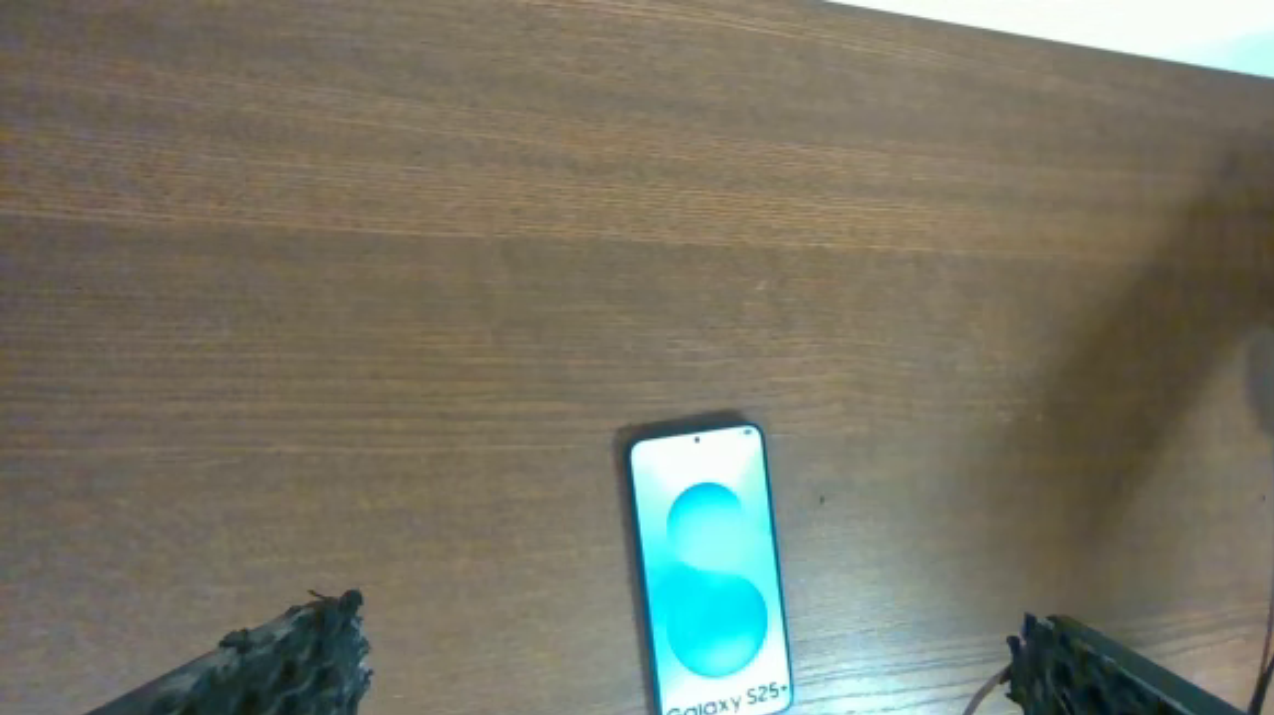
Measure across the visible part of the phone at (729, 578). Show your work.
Actual span ≈ 7.5 cm
Edge pixels: (642, 589), (779, 573)
Span in pixels = √((779 - 642)² + (589 - 573)²) = 138 px
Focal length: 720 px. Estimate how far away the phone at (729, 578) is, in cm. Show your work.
Distance from the camera = focal length × actual span / span in pixels = 720 × 7.5 / 138 = 39.1 cm
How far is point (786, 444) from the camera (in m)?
0.400
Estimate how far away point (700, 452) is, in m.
0.373
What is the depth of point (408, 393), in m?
0.337
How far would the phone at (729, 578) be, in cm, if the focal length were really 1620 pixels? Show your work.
Distance from the camera = focal length × actual span / span in pixels = 1620 × 7.5 / 138 = 88.0 cm
